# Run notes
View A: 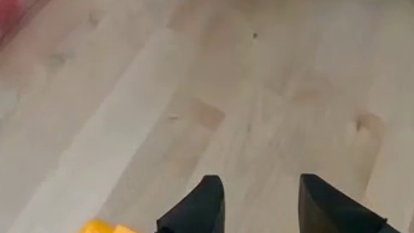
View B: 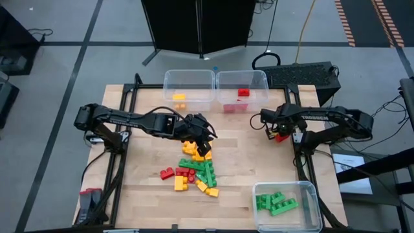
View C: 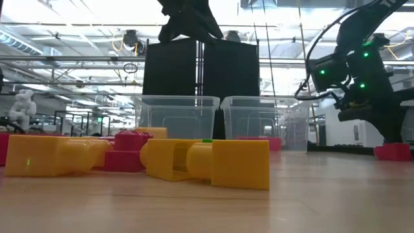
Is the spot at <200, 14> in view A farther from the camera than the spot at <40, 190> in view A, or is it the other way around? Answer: spot at <200, 14> in view A
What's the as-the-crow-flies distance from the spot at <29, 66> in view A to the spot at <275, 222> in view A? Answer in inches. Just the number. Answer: 9.5
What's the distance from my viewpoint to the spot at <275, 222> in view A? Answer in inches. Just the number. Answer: 12.7
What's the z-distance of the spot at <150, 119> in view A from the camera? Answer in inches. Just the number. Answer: 13.3
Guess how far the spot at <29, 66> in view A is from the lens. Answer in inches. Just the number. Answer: 13.2
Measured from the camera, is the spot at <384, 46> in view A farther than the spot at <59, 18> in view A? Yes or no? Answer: Yes.
